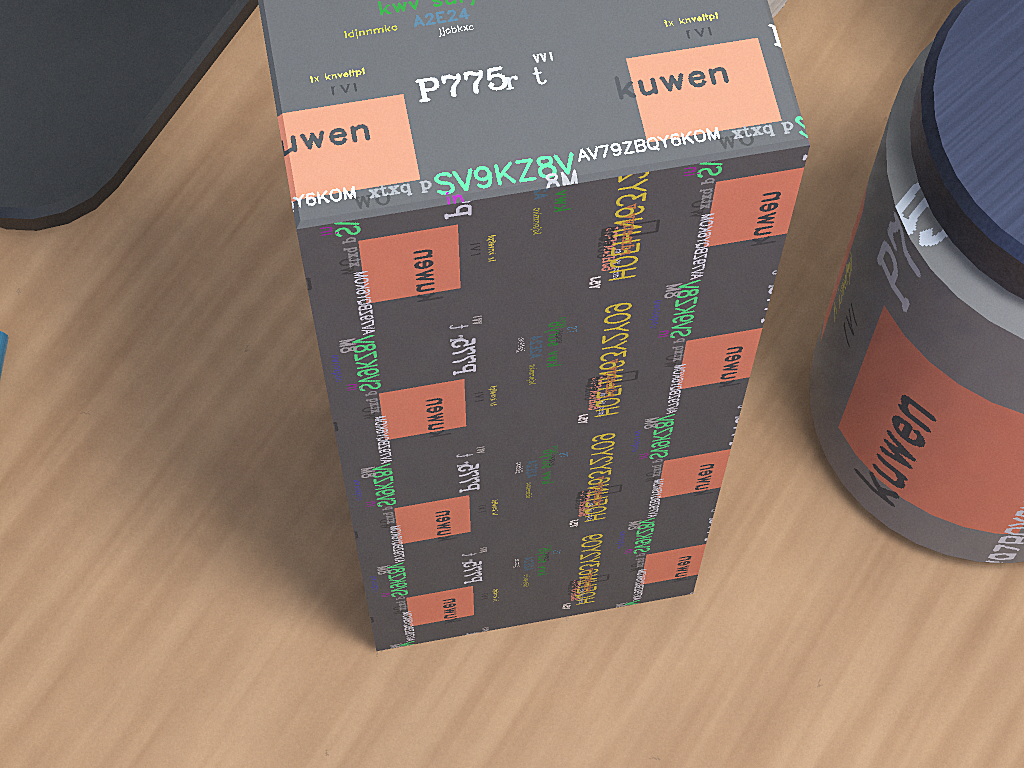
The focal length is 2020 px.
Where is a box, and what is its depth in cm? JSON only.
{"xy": [533, 284], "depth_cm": 31.8}
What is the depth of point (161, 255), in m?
0.52
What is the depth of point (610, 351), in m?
0.35
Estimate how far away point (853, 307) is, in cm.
43.4
